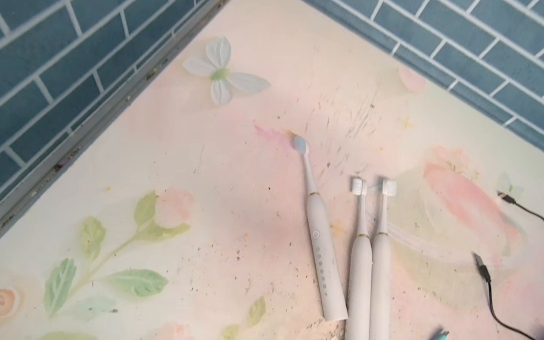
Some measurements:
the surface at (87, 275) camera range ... 28.0 centimeters
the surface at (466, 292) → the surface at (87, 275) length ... 43.3 centimeters
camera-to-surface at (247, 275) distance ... 30.6 centimeters
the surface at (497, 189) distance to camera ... 43.4 centimeters
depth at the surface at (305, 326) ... 29.4 centimeters
